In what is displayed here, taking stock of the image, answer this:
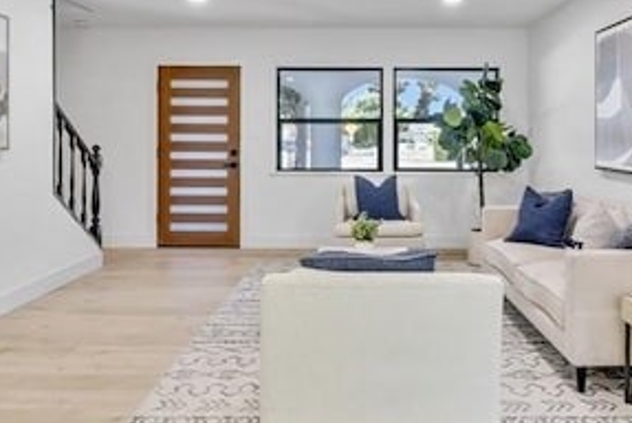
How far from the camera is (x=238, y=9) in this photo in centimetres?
617

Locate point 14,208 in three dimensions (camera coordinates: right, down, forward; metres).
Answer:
(-2.19, -0.05, 4.91)

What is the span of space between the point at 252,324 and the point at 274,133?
129 inches

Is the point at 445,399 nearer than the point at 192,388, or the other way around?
the point at 445,399

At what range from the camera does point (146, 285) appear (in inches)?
227

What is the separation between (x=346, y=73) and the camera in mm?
7228

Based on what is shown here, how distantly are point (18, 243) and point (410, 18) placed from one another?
13.7 ft

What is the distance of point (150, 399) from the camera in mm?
3292

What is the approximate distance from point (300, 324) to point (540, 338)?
2.53 meters

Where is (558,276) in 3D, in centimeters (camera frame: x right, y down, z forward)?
(140, 36, 366)

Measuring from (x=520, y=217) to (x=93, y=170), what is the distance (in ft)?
14.4

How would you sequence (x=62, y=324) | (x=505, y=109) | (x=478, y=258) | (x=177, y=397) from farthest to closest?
1. (x=505, y=109)
2. (x=478, y=258)
3. (x=62, y=324)
4. (x=177, y=397)

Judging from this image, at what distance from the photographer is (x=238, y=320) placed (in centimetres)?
463

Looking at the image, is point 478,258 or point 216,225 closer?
point 478,258

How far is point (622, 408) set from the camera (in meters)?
3.04

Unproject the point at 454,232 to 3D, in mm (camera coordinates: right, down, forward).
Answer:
(1621, 220, 7364)

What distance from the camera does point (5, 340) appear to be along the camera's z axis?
4.26 metres

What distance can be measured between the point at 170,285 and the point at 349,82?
305cm

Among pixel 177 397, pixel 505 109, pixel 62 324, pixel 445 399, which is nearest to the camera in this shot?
pixel 445 399

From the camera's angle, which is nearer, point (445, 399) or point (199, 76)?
point (445, 399)

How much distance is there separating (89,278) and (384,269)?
439 cm

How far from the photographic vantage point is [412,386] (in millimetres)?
2118

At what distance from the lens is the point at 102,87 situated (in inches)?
292
